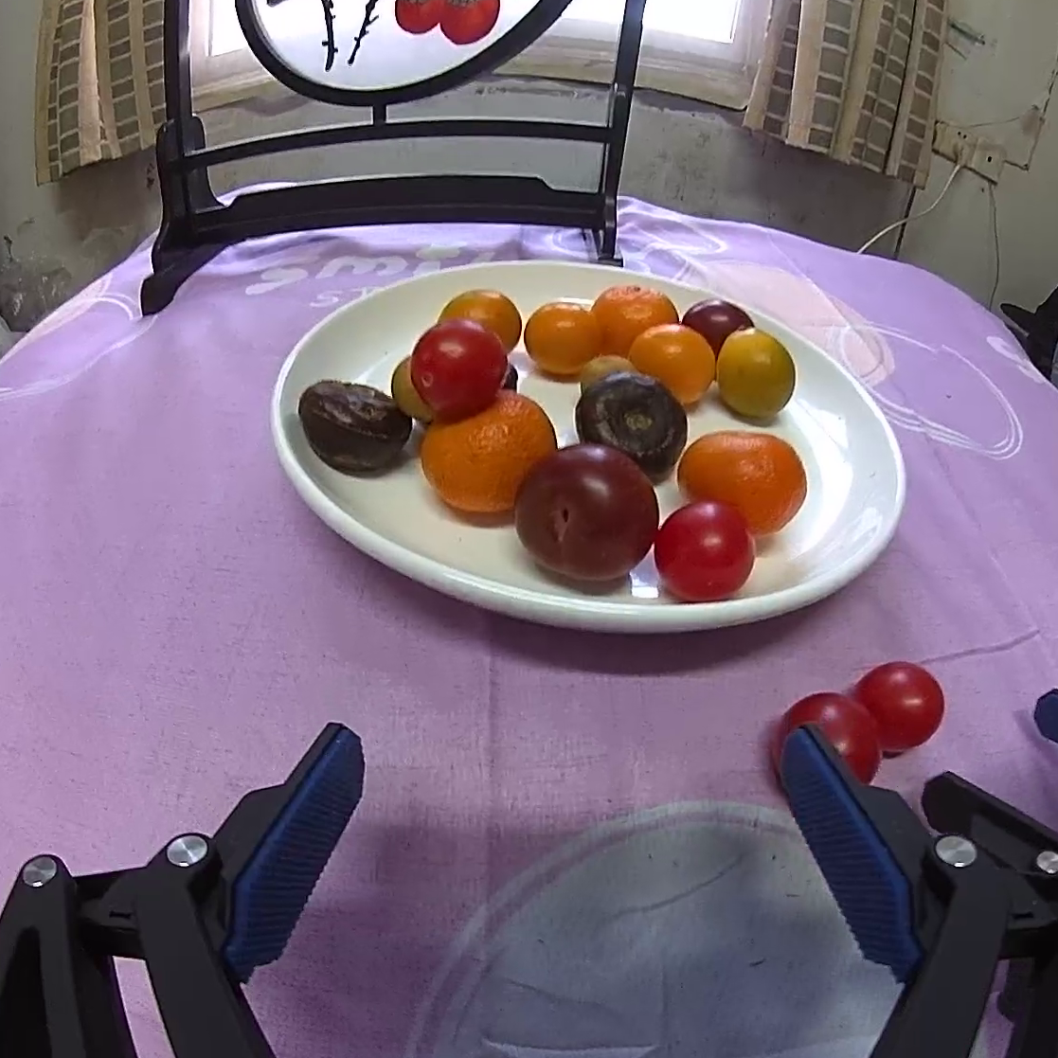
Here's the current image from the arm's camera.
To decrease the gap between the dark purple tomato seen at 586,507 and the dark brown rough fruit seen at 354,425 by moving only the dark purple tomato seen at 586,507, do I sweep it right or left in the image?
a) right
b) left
b) left
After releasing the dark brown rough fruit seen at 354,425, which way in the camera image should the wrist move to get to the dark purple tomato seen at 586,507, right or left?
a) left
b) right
b) right
